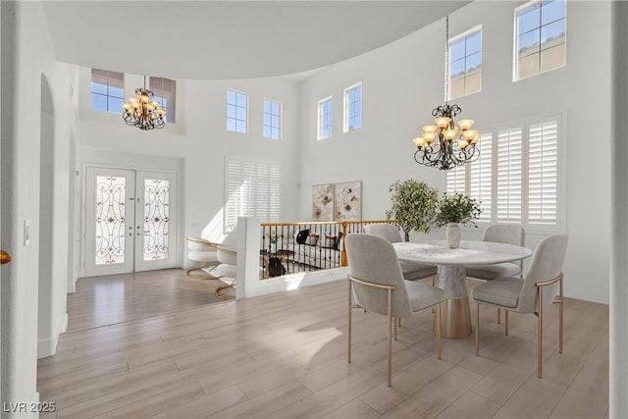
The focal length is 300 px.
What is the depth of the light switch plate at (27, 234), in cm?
143.1
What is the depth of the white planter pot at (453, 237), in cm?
306.8
